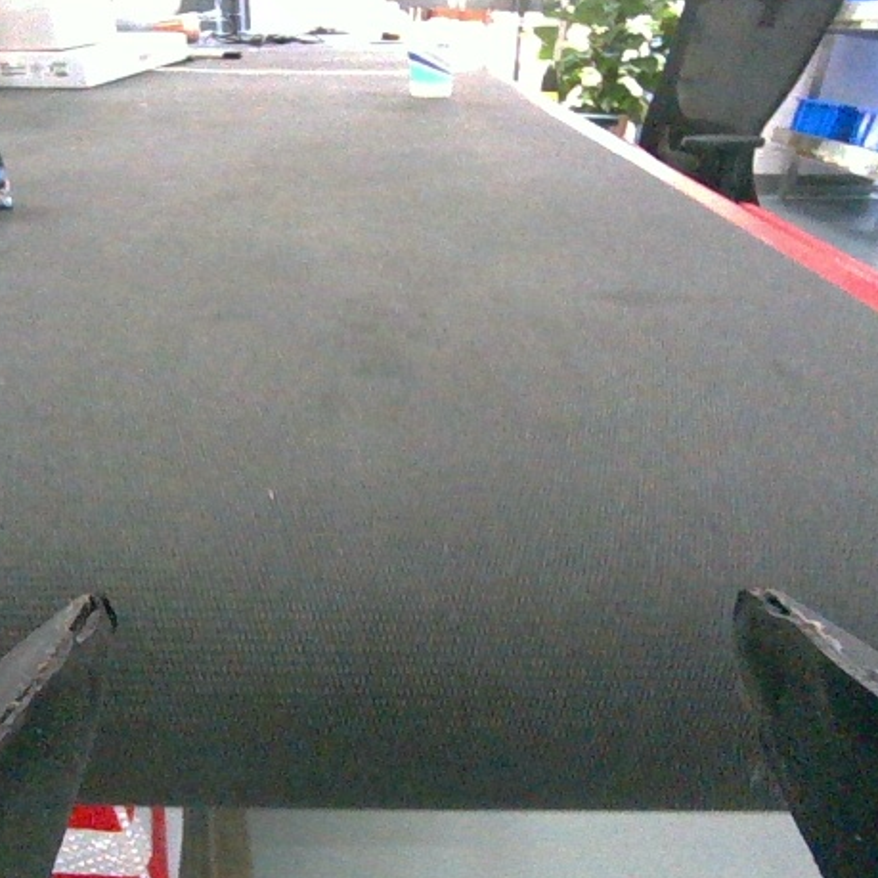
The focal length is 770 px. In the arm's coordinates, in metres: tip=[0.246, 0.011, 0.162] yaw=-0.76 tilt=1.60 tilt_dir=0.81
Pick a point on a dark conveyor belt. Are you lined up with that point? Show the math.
Dark conveyor belt: at (419, 425)
Where the gripper would land, going straight down: (401, 865)
Error right in the picture ≈ 0.012 m
Error up in the picture ≈ 0.148 m
Picture right, in the arm's axes = (cos(yaw), sin(yaw)) = (cos(-0.76), sin(-0.76)) = (0.725, -0.689)
Picture up, in the arm's axes = (-sin(yaw), cos(yaw)) = (0.689, 0.725)
Move = error right × picture right + error up × picture up = 0.012 × (0.725, -0.689) + 0.148 × (0.689, 0.725) = (0.111, 0.099) m
New position = tip + move = (0.246, 0.011) + (0.111, 0.099) = (0.357, 0.110) m
Length of the move = √(0.111² + 0.099²) = 0.149 m
Lined up (within 0.02 m)? 0.149 ≥ 0.02, so no
